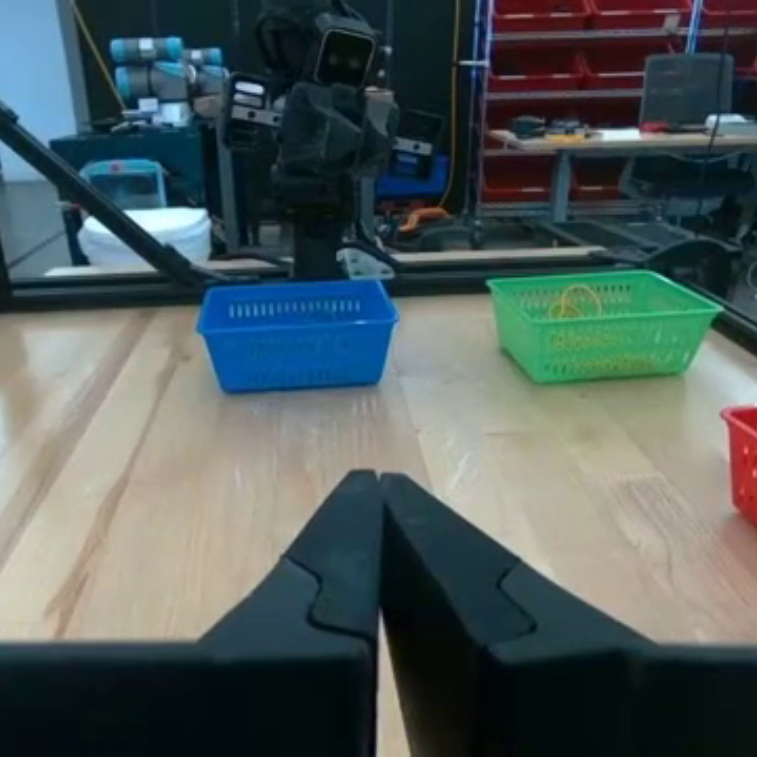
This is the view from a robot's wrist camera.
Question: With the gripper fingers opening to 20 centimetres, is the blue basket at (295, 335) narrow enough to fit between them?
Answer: yes

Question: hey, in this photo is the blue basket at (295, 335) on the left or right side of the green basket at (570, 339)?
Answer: left

